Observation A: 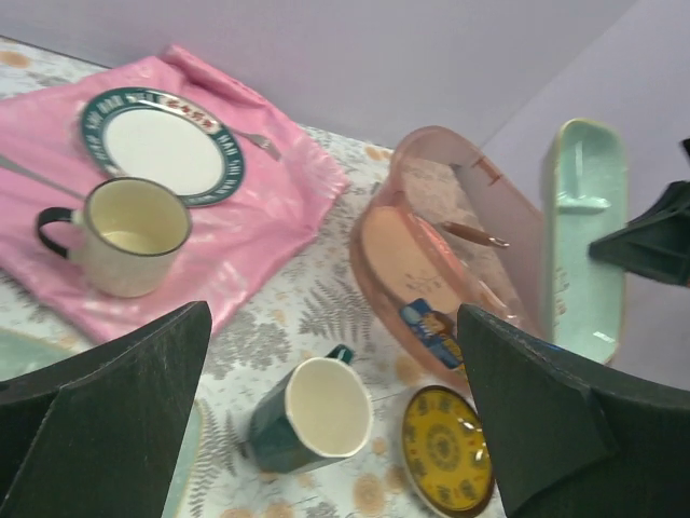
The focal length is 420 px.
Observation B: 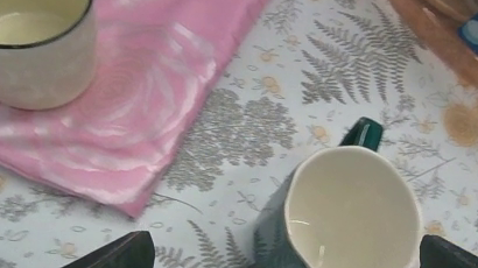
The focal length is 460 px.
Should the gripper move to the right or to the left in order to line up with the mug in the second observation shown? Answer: right
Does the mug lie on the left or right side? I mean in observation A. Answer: left
